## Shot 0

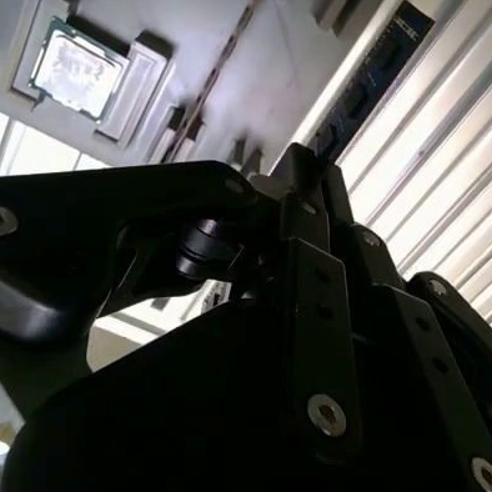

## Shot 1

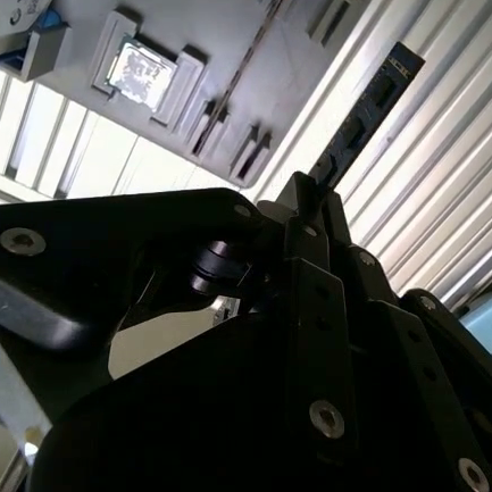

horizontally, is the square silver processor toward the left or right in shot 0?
left

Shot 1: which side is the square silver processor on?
left

